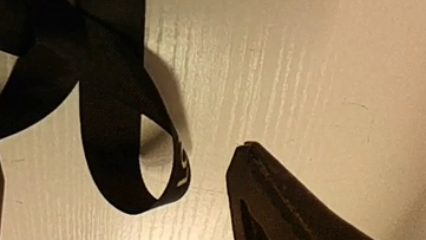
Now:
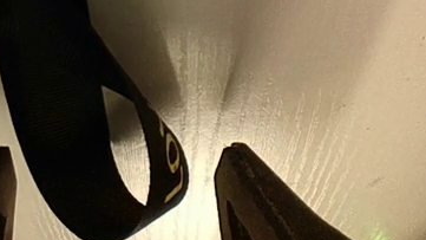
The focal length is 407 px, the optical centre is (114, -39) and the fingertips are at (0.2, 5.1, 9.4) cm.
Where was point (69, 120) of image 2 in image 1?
[117, 136]
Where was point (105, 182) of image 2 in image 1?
[133, 177]
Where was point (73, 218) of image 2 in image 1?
[112, 195]
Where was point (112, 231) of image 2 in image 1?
[136, 207]
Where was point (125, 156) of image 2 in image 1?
[145, 169]
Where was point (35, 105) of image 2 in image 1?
[99, 126]
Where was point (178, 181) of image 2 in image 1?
[185, 176]
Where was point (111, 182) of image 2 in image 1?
[136, 178]
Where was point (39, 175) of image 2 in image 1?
[91, 163]
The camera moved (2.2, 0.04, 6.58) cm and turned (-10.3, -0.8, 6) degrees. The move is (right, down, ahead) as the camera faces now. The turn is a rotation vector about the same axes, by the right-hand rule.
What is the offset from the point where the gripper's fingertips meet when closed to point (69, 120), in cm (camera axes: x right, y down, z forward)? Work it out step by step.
In image 1: (117, 136)
Lens distortion: too large to triangulate
Depth by eye ≈ 9.9 cm
Right of the camera ≈ -1.2 cm
Down from the camera ≈ 4.1 cm
Offset = (right, down, depth) - fingertips = (-1.2, 4.1, 9.9) - (0.2, 5.1, 9.4) = (-1.4, -1.0, 0.5) cm
Between the fingers? maybe
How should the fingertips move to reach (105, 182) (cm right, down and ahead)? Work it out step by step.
In image 1: (133, 177)
Lens distortion: too large to triangulate
Depth by eye ≈ 10.4 cm
Right of the camera ≈ -0.2 cm
Down from the camera ≈ 6.3 cm
Offset = (right, down, depth) - fingertips = (-0.2, 6.3, 10.4) - (0.2, 5.1, 9.4) = (-0.4, 1.2, 1.0) cm
Between the fingers? maybe
